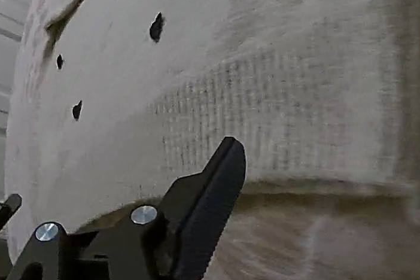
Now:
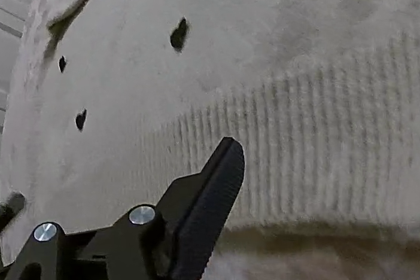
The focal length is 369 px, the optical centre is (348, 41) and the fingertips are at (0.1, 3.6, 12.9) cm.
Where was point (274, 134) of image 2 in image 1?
[228, 107]
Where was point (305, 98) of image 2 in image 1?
[251, 76]
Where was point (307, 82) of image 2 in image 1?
[253, 61]
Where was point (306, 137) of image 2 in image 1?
[252, 109]
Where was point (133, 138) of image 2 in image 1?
[118, 123]
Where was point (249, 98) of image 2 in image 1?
[208, 78]
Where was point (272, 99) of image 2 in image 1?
[226, 78]
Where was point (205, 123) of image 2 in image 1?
[175, 102]
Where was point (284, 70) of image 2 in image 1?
[236, 52]
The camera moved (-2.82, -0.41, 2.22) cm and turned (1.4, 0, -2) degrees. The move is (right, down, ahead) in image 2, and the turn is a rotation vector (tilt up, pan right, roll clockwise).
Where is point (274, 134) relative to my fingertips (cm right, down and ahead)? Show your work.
In image 1: (228, 107)
Lens distortion: too large to triangulate
Estimated depth ≈ 14.2 cm
Right of the camera = (x − centre x) × depth / focal length = (274 − 348) × 14.2 / 369 = -2.8 cm
Down from the camera = (y − centre y) × depth / focal length = (134 − 41) × 14.2 / 369 = 3.6 cm
Offset = (right, down, depth) − fingertips = (-2.8, 3.6, 14.2) − (0.1, 3.6, 12.9) = (-2.9, 0.0, 1.3) cm
Would closing now pinch that exact spot? maybe
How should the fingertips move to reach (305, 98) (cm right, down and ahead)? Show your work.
In image 1: (251, 76)
Lens distortion: small
Without the rotation = (251, 76) rotated by (-1.4, 0, 2) degrees = (249, 82)
Shift in x = 249 − 305 = -56 px
Pixels from centre = 249 − 348 = -99 px
Depth = (focal length × move right − pixels from centre × move ahead) / shift = (369 × (-2.82) − (-99) × 2.22) / (-56) = (-1040.58 − (-219.78)) / (-56) = -820.8 / (-56) = 14.7 cm
Right of the camera = (x − centre x) × depth / focal length = (305 − 348) × 14.7 / 369 = -1.7 cm
Down from the camera = (y − centre y) × depth / focal length = (98 − 41) × 14.7 / 369 = 2.3 cm
Offset = (right, down, depth) − fingertips = (-1.7, 2.3, 14.7) − (0.1, 3.6, 12.9) = (-1.8, -1.3, 1.8) cm
Would closing now pinch that exact spot? no
